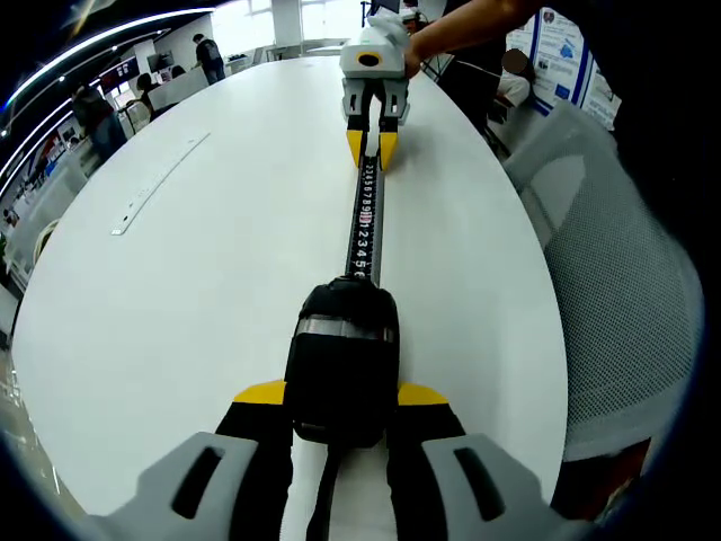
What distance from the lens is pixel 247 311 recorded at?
0.594ft

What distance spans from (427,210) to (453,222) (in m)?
0.032

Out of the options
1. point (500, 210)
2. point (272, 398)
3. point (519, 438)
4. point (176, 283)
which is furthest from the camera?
point (500, 210)

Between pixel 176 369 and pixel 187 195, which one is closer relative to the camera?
pixel 176 369

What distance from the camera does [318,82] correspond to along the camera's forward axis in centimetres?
58.5

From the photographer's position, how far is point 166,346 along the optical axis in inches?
6.25

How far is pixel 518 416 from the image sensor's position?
0.133m

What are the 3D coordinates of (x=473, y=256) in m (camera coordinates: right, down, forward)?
(0.124, -0.019, 0.214)

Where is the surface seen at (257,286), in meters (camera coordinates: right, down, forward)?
(-0.079, 0.010, 0.193)

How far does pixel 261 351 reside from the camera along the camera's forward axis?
165mm

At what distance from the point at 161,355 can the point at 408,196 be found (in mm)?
303

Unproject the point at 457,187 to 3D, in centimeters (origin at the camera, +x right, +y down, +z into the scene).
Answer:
(14.2, -11.4, 27.2)

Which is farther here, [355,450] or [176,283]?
[176,283]

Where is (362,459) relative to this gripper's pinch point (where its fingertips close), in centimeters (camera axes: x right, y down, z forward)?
(0.5, 6.5, 0.9)

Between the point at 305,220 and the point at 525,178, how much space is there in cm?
37.3

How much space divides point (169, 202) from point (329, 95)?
47.4 centimetres

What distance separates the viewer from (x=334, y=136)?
1.103 ft

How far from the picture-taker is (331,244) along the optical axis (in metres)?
0.218

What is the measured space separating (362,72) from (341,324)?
0.968 feet

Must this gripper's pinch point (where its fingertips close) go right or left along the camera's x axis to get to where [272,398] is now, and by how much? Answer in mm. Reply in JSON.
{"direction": "left", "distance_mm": 36}

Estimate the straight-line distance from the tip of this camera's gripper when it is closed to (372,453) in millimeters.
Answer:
64

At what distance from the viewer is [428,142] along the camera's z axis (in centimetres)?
33.7

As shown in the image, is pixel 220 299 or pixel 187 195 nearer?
pixel 220 299

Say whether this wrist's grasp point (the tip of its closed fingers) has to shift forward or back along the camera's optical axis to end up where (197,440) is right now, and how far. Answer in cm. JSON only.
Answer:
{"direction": "back", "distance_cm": 6.3}

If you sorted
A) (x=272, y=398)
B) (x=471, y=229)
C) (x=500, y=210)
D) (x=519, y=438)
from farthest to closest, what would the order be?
(x=500, y=210), (x=471, y=229), (x=519, y=438), (x=272, y=398)

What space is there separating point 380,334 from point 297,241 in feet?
0.503

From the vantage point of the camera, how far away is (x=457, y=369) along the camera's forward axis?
6.25 inches
